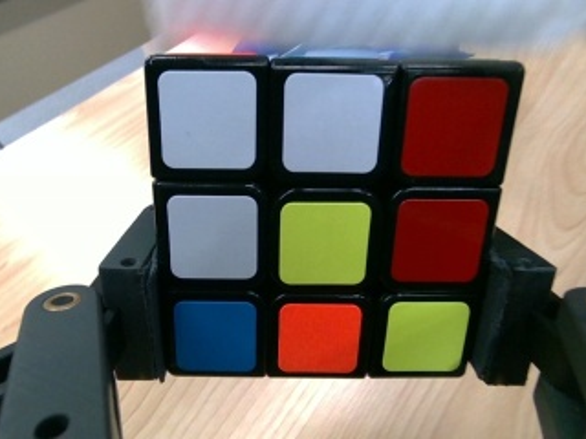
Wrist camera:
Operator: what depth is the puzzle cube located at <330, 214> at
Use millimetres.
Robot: 75 millimetres
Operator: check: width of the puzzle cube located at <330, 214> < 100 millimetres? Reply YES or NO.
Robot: YES
